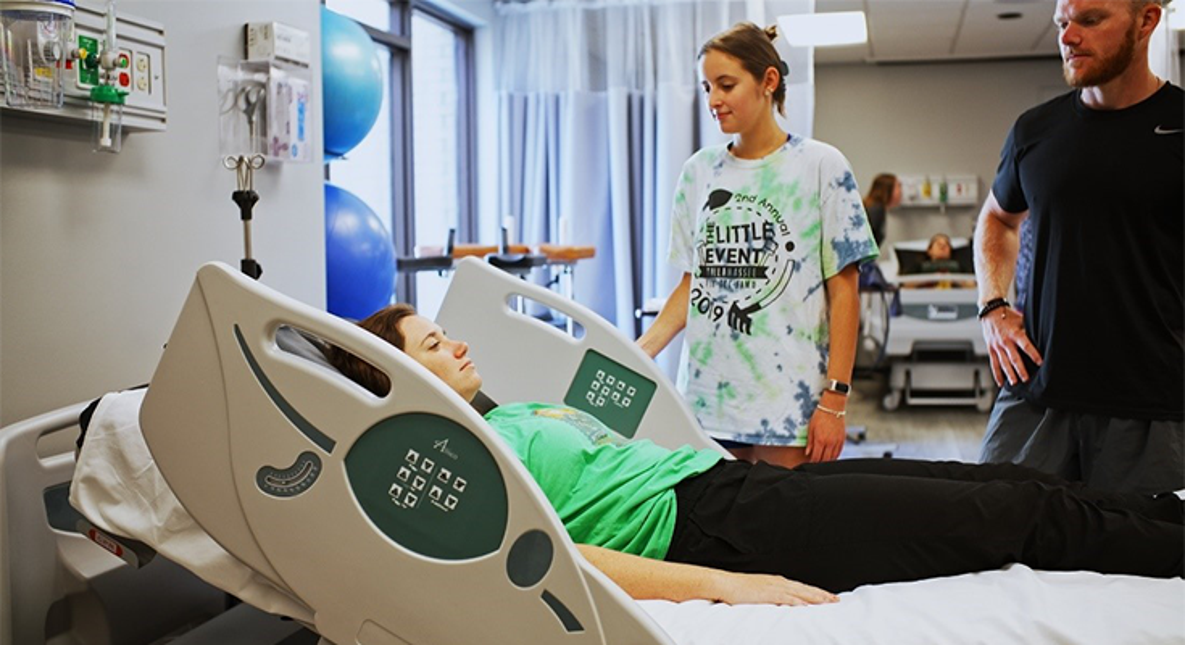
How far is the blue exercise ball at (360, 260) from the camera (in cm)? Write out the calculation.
Edge pixels: (349, 191), (352, 320)
True size ≈ 35.6 cm
Size in pixels = sqrt((352 - 349)^2 + (320 - 191)^2) = 129 px
Focal length ≈ 1080 px
Distance from the camera = focal length * true size / size in pixels = 1080 * 35.6 / 129 = 298.0 cm
